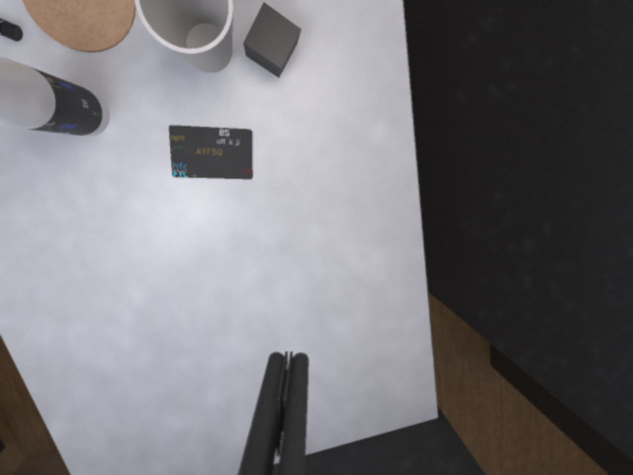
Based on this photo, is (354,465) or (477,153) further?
(477,153)

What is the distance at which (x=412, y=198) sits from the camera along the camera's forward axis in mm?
392

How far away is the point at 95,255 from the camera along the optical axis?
0.35 m

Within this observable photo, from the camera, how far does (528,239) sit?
1.621ft

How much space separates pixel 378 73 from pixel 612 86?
247 millimetres

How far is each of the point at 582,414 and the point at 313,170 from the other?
0.52 metres

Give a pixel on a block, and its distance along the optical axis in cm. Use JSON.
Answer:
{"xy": [271, 40], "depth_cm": 29.2}

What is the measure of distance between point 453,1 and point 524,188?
352mm

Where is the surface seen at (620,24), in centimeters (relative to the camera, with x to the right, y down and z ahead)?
(30.5, -21.4, 31.7)

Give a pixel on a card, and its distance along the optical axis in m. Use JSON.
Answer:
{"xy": [211, 152], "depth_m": 0.343}

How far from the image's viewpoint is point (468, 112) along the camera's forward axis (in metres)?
0.57

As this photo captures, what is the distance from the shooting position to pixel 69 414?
0.39 meters

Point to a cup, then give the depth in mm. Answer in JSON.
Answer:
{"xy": [192, 30], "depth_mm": 310}

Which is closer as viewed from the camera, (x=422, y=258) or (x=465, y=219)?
(x=422, y=258)

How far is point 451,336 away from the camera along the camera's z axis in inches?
56.09

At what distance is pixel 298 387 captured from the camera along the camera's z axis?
11.5 centimetres

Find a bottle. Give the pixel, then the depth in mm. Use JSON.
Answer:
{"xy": [48, 102], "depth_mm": 231}

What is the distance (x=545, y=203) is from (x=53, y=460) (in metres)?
1.77

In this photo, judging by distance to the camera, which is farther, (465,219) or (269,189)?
(465,219)

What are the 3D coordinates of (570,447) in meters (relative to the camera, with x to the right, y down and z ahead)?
(1.383, 1.145, 1.725)

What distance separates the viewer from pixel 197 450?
1.418ft
